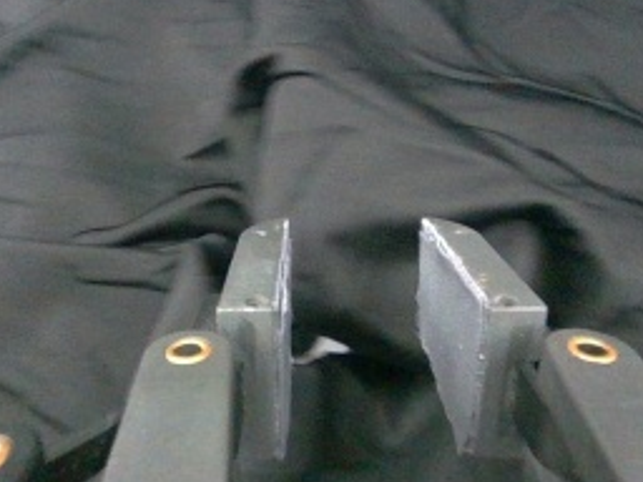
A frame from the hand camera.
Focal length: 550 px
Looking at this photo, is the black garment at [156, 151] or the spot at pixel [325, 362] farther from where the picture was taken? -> the black garment at [156, 151]
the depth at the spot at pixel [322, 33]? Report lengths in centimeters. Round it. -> around 22 centimeters
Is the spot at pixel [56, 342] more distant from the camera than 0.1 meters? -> yep
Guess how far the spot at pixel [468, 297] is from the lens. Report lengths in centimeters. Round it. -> around 8 centimeters
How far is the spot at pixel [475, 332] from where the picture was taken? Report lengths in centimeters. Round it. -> around 8 centimeters
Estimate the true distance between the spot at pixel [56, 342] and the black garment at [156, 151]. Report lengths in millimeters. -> around 76 millimeters
